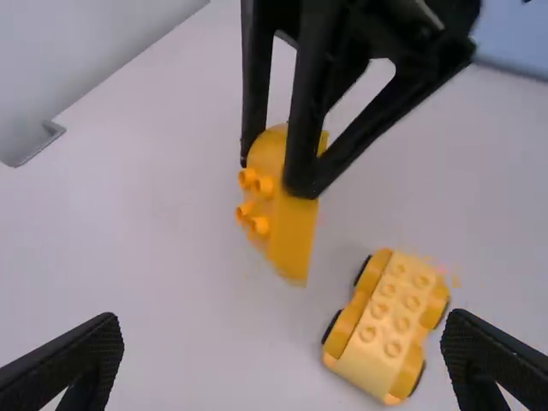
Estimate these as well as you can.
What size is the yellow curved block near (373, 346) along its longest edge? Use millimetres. 90mm
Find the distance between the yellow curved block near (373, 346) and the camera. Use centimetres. 19.3cm
